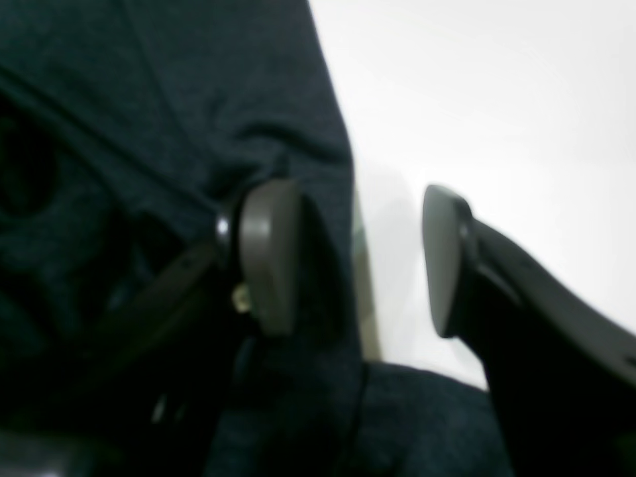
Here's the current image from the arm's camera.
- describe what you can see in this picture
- a dark piece of fabric with folds and a visible seam lies on a plain white surface. two blurry black gripper fingers reach in from the bottom, one over the cloth and the other partly over the white surface.
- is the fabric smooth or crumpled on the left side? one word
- crumpled
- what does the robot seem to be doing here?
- handling a piece of clothing or cloth, maybe to grasp or fold it
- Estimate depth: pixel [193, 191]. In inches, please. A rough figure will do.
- 4 in
